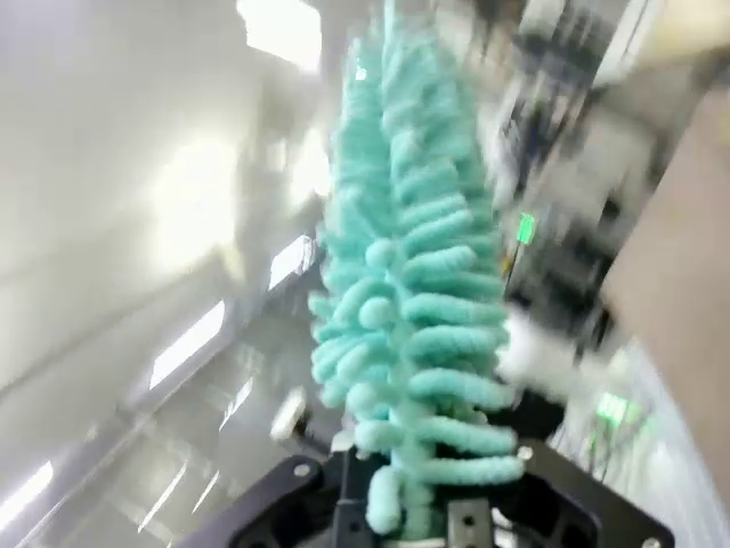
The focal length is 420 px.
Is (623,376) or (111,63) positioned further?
(111,63)

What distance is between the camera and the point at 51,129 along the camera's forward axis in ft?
3.858

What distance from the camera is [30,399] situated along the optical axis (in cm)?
150.3

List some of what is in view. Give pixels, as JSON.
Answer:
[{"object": "teal duster", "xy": [410, 341]}]

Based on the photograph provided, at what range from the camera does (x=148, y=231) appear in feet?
6.519

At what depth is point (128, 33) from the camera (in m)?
1.267

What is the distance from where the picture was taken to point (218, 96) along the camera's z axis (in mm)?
2001

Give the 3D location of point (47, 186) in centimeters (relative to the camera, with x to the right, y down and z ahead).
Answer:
(-121.1, -39.0, 126.9)

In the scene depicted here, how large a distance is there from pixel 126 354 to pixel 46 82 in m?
1.626

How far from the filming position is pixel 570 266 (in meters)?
2.137

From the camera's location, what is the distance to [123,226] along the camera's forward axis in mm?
1795

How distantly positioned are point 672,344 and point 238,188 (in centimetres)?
253.2

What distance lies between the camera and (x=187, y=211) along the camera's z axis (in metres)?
2.226

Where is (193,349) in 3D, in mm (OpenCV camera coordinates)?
(-1222, 470, 2908)

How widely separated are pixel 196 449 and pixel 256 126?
2113 mm

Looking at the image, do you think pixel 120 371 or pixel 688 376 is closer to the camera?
pixel 688 376

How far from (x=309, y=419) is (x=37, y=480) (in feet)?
7.194

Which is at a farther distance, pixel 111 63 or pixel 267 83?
pixel 267 83
